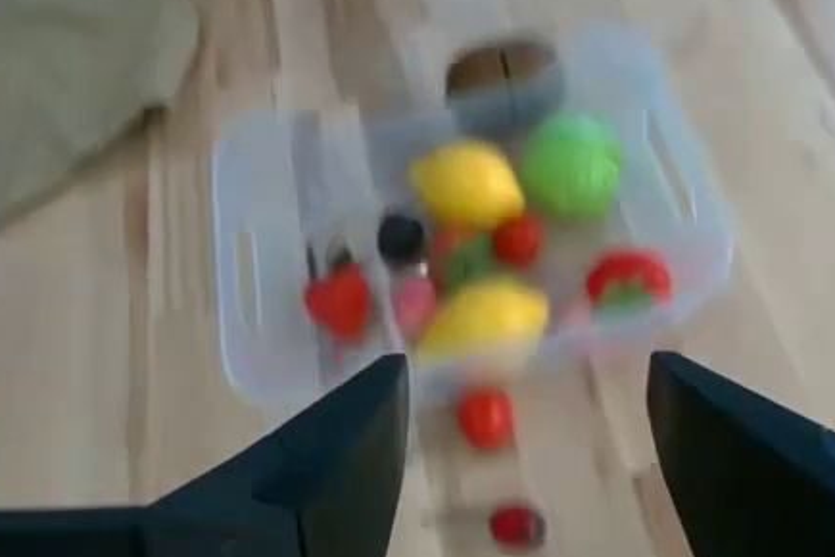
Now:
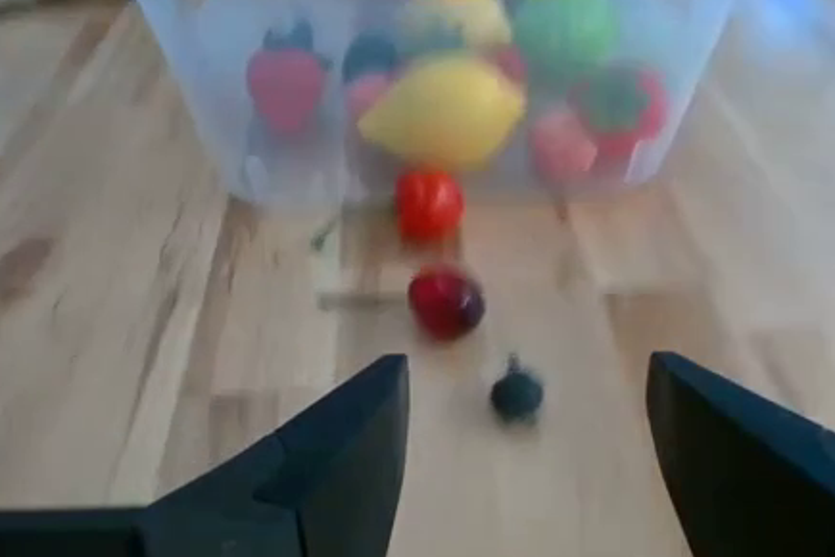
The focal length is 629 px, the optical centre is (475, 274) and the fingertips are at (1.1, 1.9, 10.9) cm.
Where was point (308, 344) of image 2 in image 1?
out of view
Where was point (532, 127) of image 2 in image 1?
[556, 320]
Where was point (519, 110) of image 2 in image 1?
[543, 317]
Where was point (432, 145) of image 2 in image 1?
[480, 372]
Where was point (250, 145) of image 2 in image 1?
[322, 369]
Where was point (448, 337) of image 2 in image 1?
[522, 547]
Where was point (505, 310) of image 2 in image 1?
[559, 510]
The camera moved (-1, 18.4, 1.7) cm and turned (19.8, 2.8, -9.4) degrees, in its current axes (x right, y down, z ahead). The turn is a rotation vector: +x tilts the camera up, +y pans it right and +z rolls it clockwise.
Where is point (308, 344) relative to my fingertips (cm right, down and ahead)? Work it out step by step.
Same point in image 1: out of view, so can't triangulate
Estimated depth ≈ 19.5 cm
Right of the camera = (x − centre x) × depth ÷ focal length = (308 − 475) × 19.5 ÷ 629 = -5.2 cm
Down from the camera = (y − centre y) × depth ÷ focal length = (344 − 274) × 19.5 ÷ 629 = 2.2 cm
From the fingertips = (right, down, depth) − fingertips = (-5.2, 2.2, 19.5) − (1.1, 1.9, 10.9) = (-6.3, 0.3, 8.6) cm
Between the fingers? no
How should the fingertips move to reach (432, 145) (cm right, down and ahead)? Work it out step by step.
Same point in image 1: (480, 372)
Lens distortion: small
Without the rotation = (480, 372) rotated by (-19.8, -2.8, 9.4) degrees = (410, 614)
Shift in y = 614 − 145 = 469 px
Pixels from centre = 614 − 274 = 340 px
Depth = (focal length × move down − pixels from centre × move ahead) ÷ shift = (629 × 18.4 − 340 × 1.7) ÷ 469 = (11573.6 − 578) ÷ 469 = 10995.6 ÷ 469 = 23.4 cm
Right of the camera = (x − centre x) × depth ÷ focal length = (432 − 475) × 23.4 ÷ 629 = -1.6 cm
Down from the camera = (y − centre y) × depth ÷ focal length = (145 − 274) × 23.4 ÷ 629 = -4.8 cm
From the fingertips = (right, down, depth) − fingertips = (-1.6, -4.8, 23.4) − (1.1, 1.9, 10.9) = (-2.7, -6.7, 12.5) cm
Between the fingers? no
